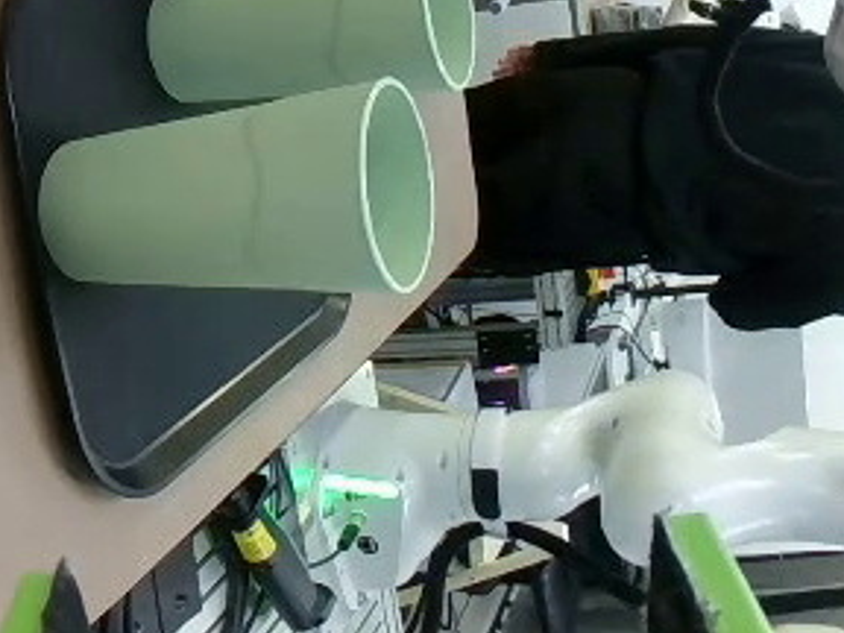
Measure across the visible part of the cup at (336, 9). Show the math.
Physical span: about 16.4 cm
Endpoints: (149, 19), (471, 3)
Span in pixels = sqrt((471 - 149)^2 + (19 - 3)^2) = 322 px
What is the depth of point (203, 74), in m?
0.520
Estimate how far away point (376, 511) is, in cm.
93.0
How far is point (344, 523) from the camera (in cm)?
91.5
